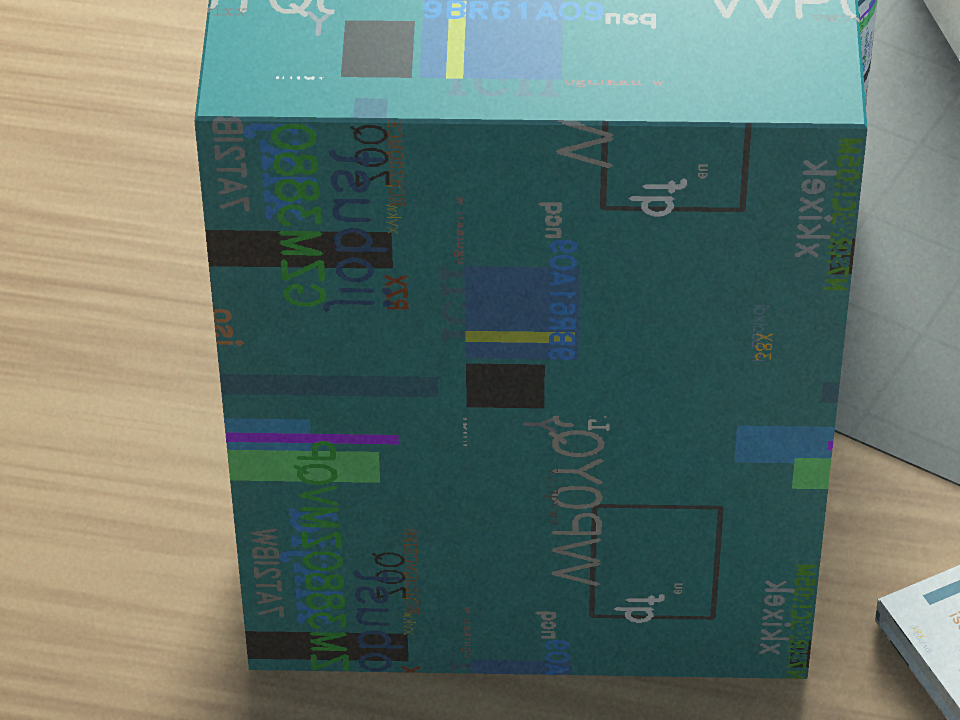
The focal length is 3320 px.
Give me the depth of the box at x=530, y=326. -> 81.0 cm
Which one is closer up, the point at x=98, y=535 or the point at x=638, y=308? -> the point at x=638, y=308
Estimate the distance that separates the point at x=12, y=530 and the box at x=530, y=326. -> 21.2 cm
Estimate the distance between the camera and the point at x=392, y=190. -> 77.7 cm
